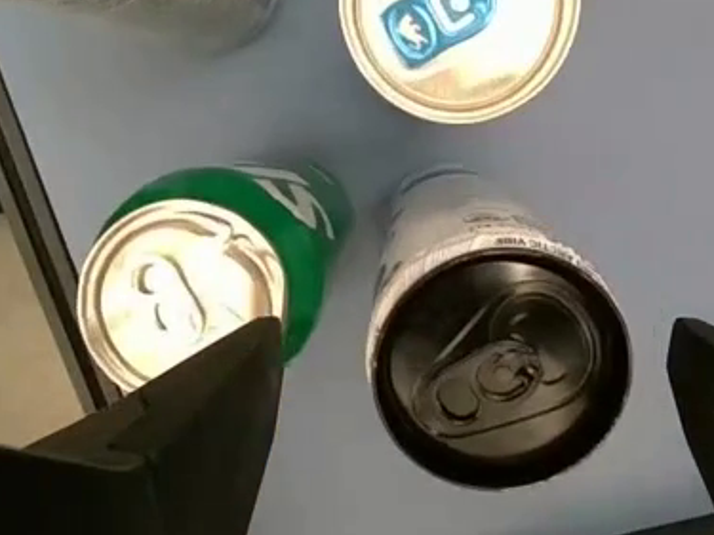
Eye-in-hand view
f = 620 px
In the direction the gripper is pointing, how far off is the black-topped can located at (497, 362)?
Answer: Roughly 1.4 cm.
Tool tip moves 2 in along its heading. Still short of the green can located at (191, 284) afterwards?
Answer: No.
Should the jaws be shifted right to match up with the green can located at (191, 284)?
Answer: No.
